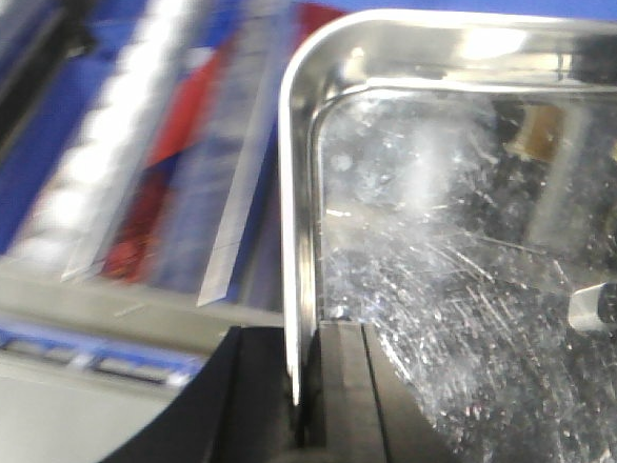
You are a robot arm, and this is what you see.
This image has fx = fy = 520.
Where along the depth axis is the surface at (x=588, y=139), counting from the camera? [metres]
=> 0.186
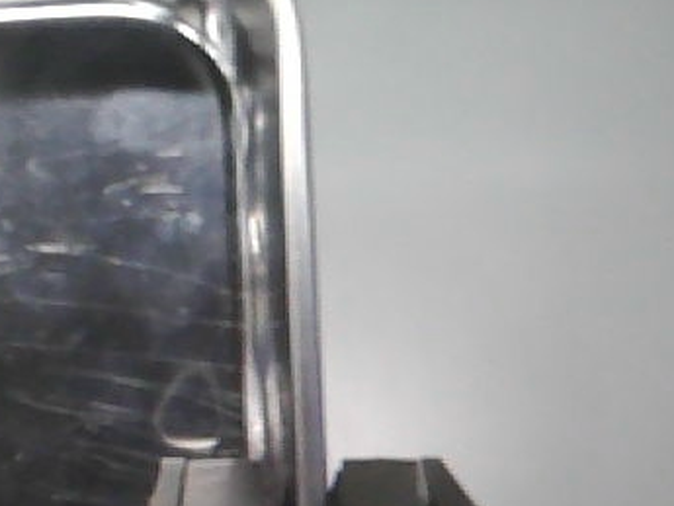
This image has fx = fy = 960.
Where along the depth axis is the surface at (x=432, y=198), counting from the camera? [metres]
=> 1.249
